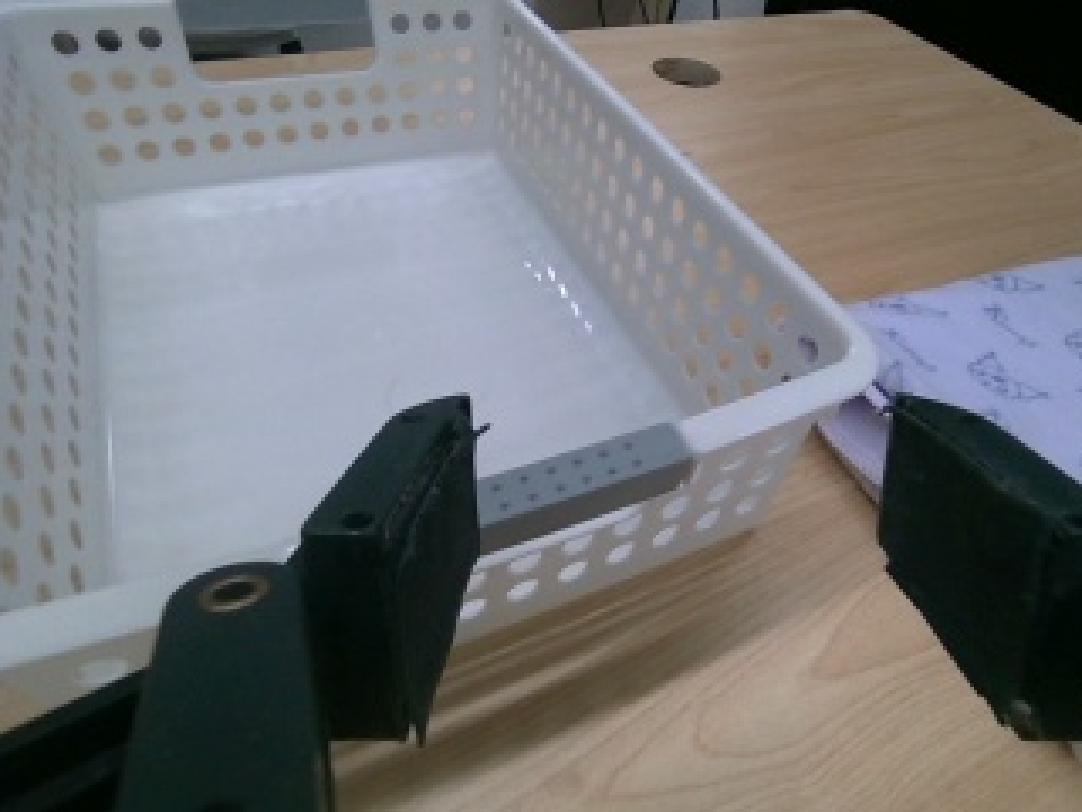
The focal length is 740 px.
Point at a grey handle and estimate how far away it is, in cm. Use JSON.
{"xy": [579, 485], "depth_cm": 15.0}
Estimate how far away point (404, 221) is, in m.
0.347
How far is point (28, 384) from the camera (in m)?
0.195
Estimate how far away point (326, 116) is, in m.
0.352
